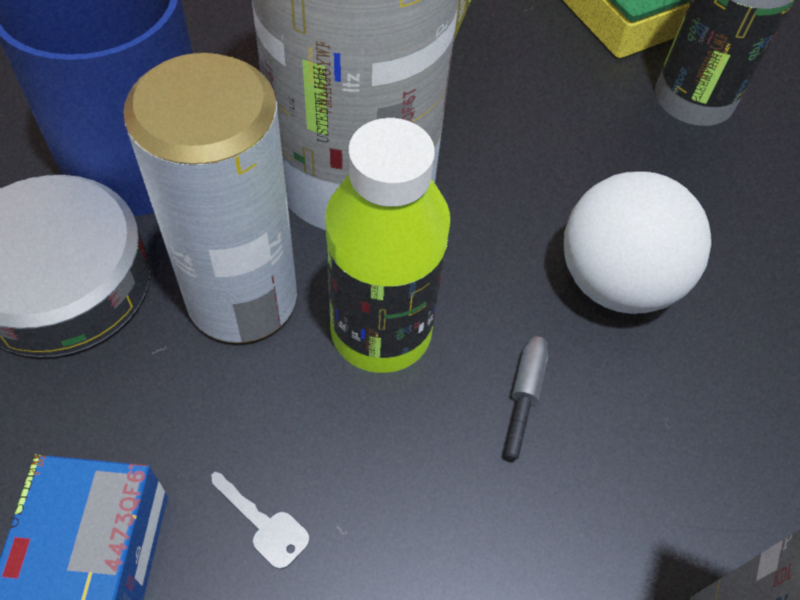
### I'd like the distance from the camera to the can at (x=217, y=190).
About 290 millimetres.

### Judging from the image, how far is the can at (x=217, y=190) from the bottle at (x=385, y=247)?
About 64 millimetres.

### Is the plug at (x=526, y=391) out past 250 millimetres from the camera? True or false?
True.

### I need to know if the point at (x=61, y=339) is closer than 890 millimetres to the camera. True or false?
True.

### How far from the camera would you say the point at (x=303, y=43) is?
About 324 millimetres.

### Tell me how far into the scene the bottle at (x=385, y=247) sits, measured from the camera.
About 304 millimetres.

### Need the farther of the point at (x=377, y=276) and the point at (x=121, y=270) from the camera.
The point at (x=121, y=270).

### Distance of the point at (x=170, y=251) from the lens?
About 337 millimetres.

